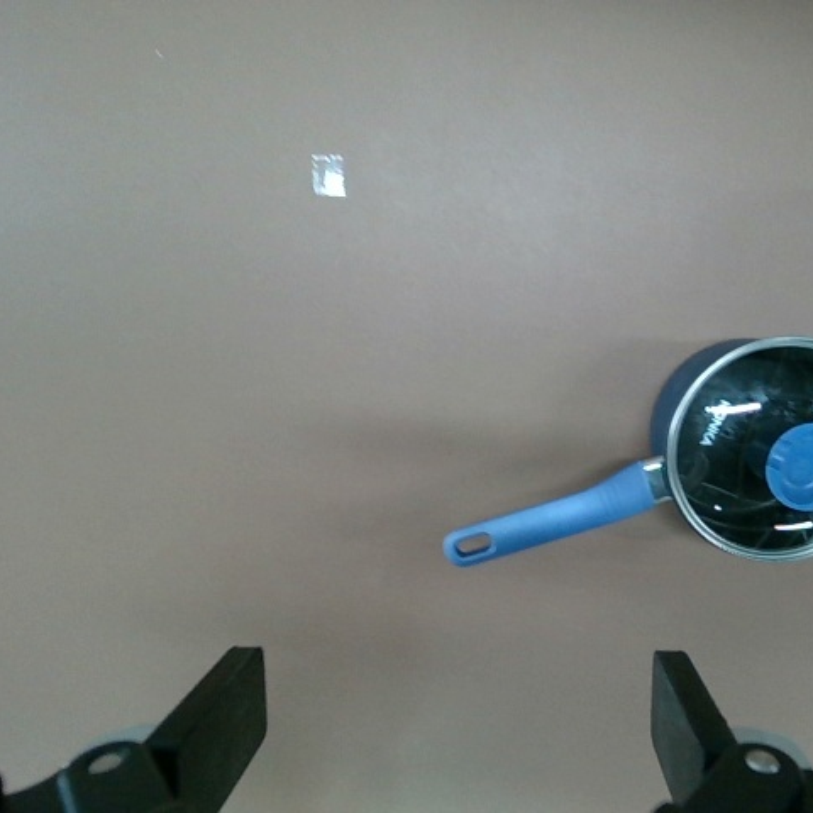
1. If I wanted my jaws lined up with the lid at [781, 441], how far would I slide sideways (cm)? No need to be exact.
Best guess: 20 cm to the right.
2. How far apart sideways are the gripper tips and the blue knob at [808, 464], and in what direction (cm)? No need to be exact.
Looks like 22 cm to the right.
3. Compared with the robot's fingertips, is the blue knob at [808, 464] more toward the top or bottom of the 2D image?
The blue knob at [808, 464] is nearer the top of the 2D image than the robot's fingertips.
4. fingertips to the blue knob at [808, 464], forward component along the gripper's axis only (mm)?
Still 279 mm.
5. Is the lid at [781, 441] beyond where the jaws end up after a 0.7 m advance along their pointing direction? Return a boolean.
False
